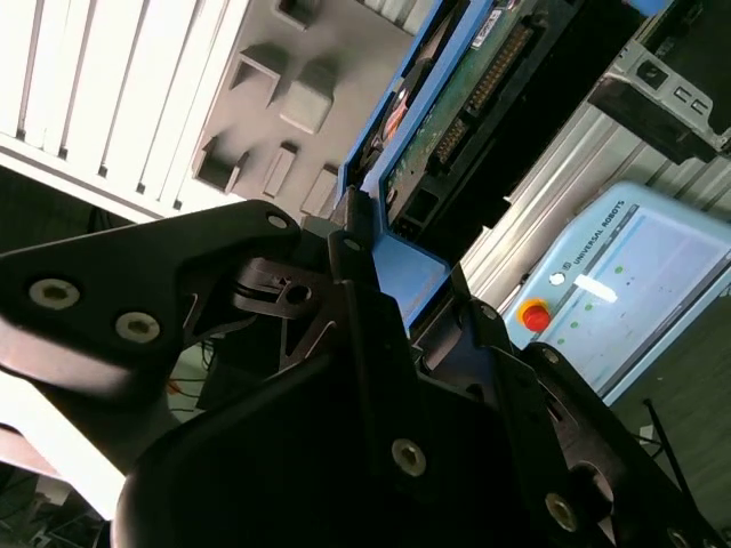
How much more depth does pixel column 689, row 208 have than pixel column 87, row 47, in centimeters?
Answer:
approximately 6.3cm
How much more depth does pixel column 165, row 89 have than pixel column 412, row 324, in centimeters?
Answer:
approximately 28.1cm
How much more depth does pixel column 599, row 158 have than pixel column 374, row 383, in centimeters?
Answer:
approximately 39.1cm
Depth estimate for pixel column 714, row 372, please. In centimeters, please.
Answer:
approximately 178.2cm
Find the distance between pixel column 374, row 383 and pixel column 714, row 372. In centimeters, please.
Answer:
approximately 223.7cm
